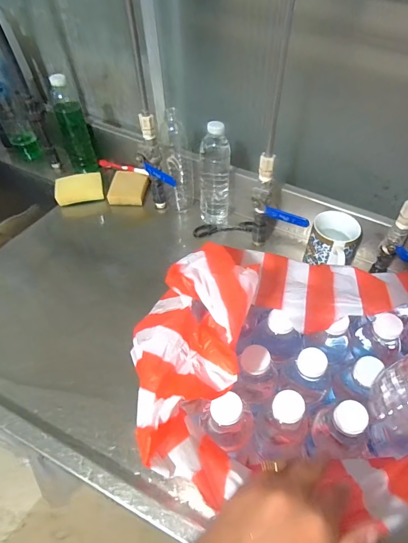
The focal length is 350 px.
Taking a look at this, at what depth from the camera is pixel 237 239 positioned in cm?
82.0

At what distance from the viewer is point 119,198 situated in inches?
34.04

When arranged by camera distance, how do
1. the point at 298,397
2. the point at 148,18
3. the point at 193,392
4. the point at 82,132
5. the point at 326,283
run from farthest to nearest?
1. the point at 82,132
2. the point at 148,18
3. the point at 326,283
4. the point at 298,397
5. the point at 193,392

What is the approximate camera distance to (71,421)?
53.1cm

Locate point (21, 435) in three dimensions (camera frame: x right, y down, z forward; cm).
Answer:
(-25.4, 23.6, 51.3)

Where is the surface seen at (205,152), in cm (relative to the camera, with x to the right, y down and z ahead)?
(0.9, -22.1, 69.7)

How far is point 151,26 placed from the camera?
2.495 ft

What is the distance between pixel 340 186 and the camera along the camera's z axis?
29.56 inches

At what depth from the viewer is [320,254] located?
65.5 cm

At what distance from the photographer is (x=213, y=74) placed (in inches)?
31.15

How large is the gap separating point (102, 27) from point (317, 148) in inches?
22.13

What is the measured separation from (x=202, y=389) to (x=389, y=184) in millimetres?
605

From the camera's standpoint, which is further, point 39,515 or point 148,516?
point 39,515

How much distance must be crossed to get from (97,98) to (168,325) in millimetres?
899

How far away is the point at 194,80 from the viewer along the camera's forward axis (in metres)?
0.801

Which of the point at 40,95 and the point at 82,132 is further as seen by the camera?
the point at 40,95

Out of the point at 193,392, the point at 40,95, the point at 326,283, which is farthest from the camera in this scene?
the point at 40,95

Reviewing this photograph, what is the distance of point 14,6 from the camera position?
96.0cm

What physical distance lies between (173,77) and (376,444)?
2.579 ft

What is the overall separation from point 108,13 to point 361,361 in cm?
90.5

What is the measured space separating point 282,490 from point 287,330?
21.5 cm

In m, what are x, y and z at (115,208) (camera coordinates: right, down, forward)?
(-0.196, -0.140, 0.869)

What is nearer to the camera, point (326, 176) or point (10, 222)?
point (326, 176)
